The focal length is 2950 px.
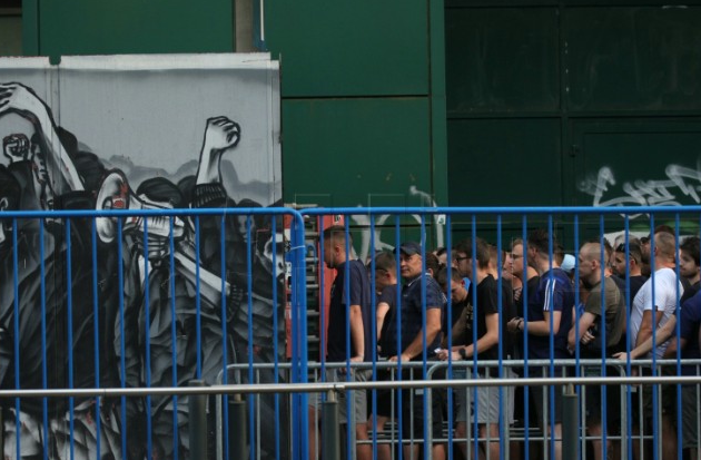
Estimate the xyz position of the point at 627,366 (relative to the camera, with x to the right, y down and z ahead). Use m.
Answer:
(1.43, 0.71, 15.29)

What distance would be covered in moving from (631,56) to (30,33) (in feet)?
24.2

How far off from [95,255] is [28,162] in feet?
5.42

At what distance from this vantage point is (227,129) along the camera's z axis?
16.8 metres

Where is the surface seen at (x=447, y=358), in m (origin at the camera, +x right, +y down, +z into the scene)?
(0.50, 0.66, 15.29)

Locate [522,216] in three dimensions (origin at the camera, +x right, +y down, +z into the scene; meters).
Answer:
(0.91, -0.07, 15.61)

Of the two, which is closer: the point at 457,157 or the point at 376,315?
the point at 376,315

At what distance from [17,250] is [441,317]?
2.32 metres

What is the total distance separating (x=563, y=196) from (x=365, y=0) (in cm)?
470

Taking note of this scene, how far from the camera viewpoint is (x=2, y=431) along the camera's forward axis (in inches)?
563

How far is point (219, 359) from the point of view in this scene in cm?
1554

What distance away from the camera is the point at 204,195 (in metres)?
16.7

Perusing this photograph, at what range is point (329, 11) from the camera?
27969 mm

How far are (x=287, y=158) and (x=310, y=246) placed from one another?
10433mm

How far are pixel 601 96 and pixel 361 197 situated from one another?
15.4 feet

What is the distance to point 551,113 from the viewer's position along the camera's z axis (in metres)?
31.7

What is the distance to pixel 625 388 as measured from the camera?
15933 mm

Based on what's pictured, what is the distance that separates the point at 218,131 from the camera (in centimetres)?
1674

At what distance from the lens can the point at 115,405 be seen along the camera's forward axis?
1534 centimetres

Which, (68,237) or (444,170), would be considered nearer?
(68,237)

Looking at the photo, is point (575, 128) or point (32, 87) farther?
point (575, 128)
